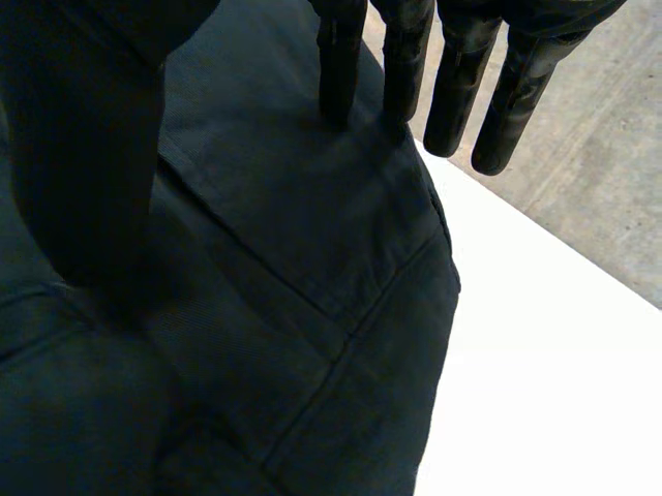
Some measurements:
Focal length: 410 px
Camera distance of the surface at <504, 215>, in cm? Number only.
48.8
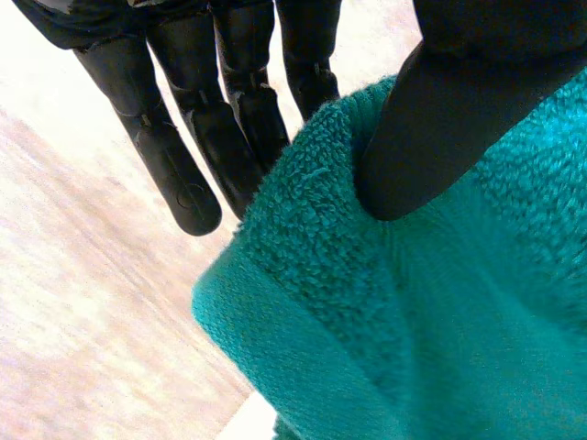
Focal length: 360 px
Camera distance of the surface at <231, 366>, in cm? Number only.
61.0
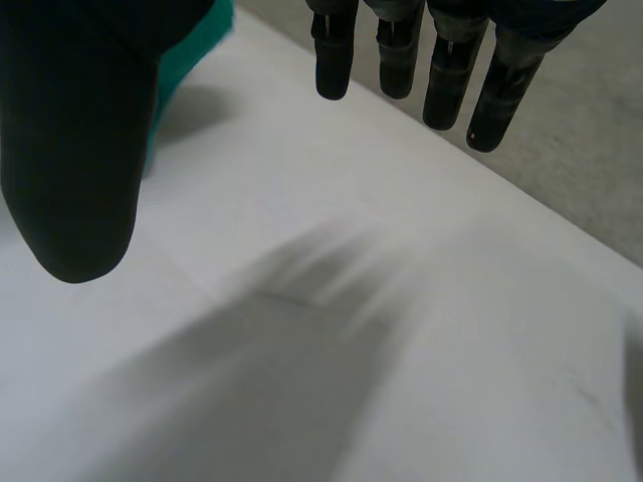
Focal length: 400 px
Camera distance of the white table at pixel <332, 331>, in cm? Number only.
21.7
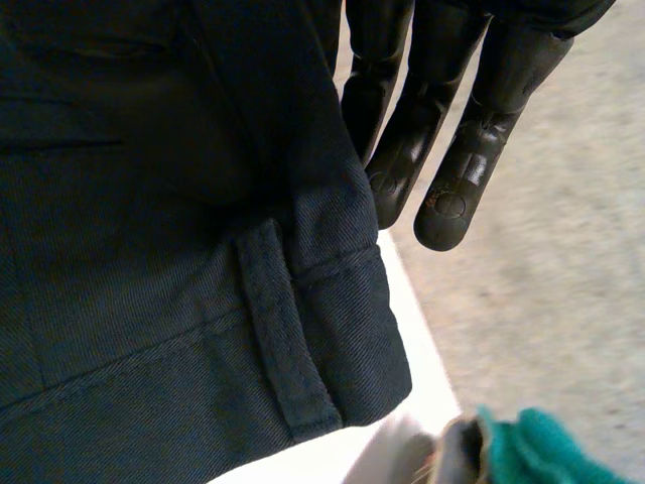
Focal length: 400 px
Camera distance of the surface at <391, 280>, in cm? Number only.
58.8
